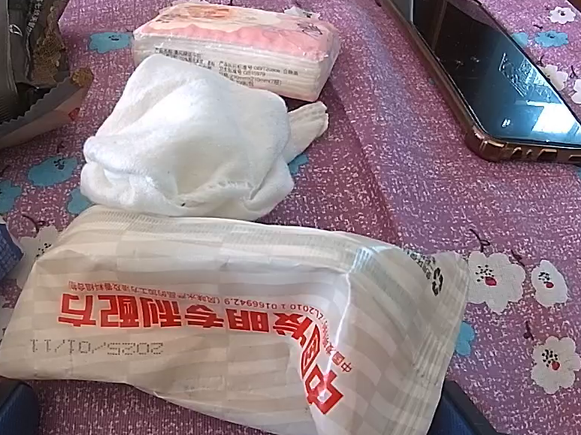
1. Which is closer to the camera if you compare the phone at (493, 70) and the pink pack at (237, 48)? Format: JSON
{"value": "pink pack"}
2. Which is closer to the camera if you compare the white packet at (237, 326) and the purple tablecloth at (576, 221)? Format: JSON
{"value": "white packet"}
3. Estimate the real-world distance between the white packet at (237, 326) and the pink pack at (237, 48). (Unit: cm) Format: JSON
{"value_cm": 11.3}
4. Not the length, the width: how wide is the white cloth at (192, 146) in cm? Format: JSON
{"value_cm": 5.6}
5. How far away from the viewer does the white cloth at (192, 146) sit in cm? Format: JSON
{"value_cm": 11.3}
